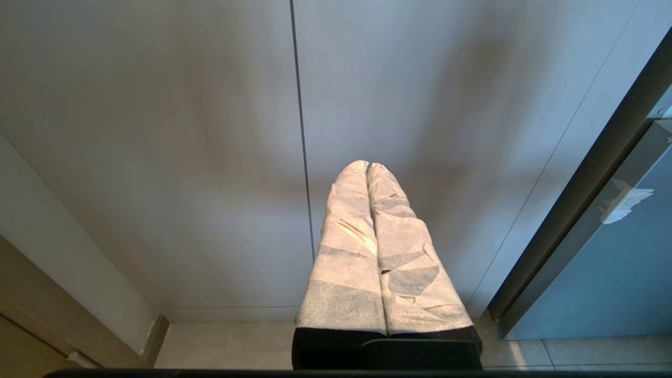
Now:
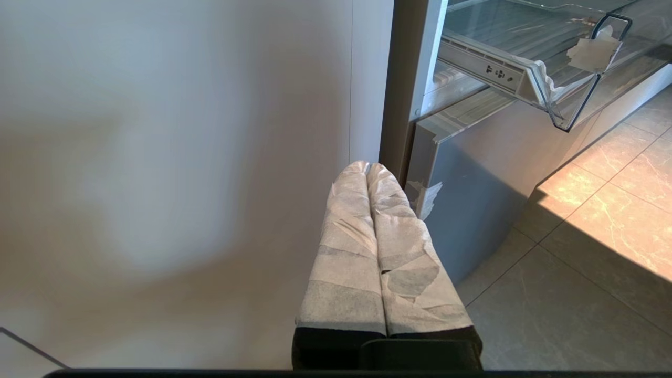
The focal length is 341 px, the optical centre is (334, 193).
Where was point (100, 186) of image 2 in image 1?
[292, 78]
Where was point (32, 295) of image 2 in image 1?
[225, 152]
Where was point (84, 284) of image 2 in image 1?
[255, 153]
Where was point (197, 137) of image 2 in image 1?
[360, 56]
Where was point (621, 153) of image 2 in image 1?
out of view
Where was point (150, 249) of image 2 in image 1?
[303, 137]
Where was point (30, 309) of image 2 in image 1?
[219, 162]
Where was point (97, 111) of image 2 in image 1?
[311, 23]
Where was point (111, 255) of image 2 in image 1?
[278, 134]
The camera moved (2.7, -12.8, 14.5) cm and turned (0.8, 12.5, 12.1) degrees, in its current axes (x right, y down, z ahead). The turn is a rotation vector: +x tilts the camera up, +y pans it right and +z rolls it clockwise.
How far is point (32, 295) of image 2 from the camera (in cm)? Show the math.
Match in image 1: (225, 152)
Lens distortion: small
Without the rotation = (225, 152) rotated by (-0.8, -12.5, -12.1) degrees = (129, 187)
Disparity in y = 187 − 295 = -108 px
Pixels from centre = 187 − 193 = -6 px
Depth = (focal length × move down − pixels from centre × move ahead) ÷ disparity = (341 × (-12.8) − (-6) × 14.5) ÷ (-108) = (-4364.8 − (-87)) ÷ (-108) = -4277.8 ÷ (-108) = 39.6 cm
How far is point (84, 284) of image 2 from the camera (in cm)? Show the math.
Match in image 1: (255, 153)
Lens distortion: small
Without the rotation = (255, 153) rotated by (-0.8, -12.5, -12.1) degrees = (165, 182)
Disparity in y = 182 − 284 = -102 px
Pixels from centre = 182 − 193 = -11 px
Depth = (focal length × move down − pixels from centre × move ahead) ÷ disparity = (341 × (-12.8) − (-11) × 14.5) ÷ (-102) = (-4364.8 − (-159.5)) ÷ (-102) = -4205.3 ÷ (-102) = 41.2 cm
